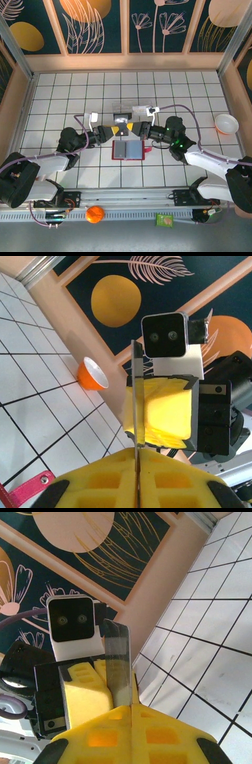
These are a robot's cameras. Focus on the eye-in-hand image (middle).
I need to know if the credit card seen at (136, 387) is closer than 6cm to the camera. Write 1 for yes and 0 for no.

0

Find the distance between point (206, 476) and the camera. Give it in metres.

approximately 0.066m

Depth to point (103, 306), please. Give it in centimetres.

approximately 73.9cm

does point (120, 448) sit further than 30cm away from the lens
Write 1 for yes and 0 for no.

1

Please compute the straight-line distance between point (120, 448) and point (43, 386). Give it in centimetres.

approximately 28.0cm

